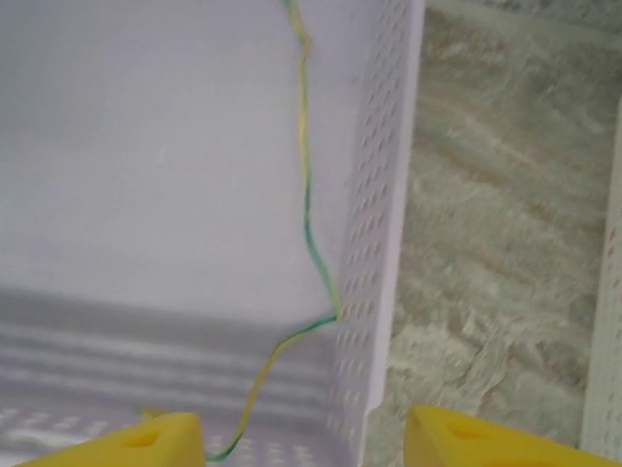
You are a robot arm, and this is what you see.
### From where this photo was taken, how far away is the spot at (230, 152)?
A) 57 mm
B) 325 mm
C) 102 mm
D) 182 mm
B

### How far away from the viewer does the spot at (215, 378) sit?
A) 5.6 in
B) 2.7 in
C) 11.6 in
C

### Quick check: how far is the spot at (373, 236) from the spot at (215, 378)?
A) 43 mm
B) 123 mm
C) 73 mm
B

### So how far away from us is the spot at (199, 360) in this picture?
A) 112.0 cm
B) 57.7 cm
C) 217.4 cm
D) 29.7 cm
D

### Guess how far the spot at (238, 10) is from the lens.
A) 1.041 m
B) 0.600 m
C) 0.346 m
C

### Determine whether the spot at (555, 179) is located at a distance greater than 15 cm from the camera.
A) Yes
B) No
A

